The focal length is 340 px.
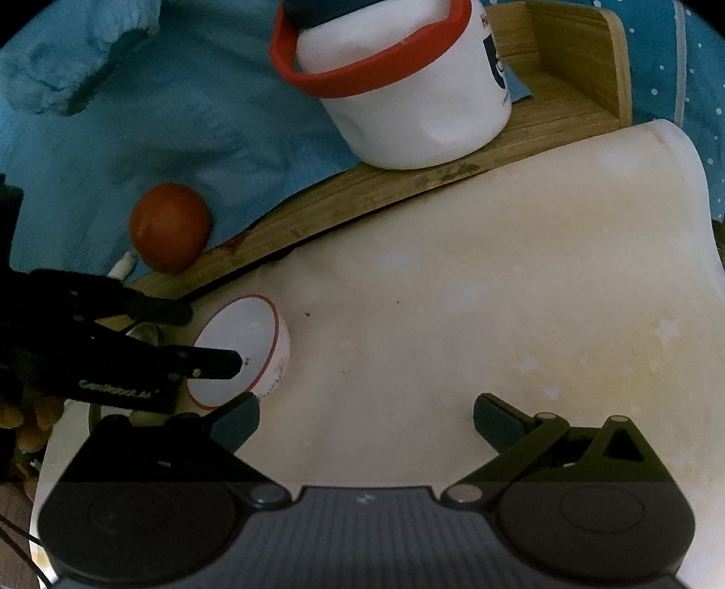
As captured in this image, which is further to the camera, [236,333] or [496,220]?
[236,333]

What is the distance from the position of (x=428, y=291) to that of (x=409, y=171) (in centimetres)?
7.4

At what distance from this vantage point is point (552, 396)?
0.141 m

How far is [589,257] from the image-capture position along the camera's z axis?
0.161 m

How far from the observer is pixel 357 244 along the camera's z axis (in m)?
0.239

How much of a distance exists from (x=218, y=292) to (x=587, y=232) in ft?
0.983

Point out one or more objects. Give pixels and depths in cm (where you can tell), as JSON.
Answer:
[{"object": "red ball", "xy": [170, 227], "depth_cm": 20.8}, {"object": "wooden ledge", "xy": [408, 190], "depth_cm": 18.9}, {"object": "red band", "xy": [393, 66]}]

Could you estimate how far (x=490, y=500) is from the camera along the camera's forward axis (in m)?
0.052

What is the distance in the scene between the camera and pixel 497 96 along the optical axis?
0.475 ft

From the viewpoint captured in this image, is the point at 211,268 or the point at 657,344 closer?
the point at 657,344

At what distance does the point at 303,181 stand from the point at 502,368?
0.565ft

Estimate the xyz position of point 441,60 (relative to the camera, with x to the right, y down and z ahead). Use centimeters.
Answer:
(3.2, -11.4, 11.4)

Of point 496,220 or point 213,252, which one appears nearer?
point 496,220

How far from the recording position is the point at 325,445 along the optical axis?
7.07 inches

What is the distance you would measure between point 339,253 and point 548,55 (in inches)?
9.36

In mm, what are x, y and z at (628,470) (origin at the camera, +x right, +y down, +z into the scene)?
(59, 34, 54)

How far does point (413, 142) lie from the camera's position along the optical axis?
0.156 m

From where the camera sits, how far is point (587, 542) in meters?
0.037
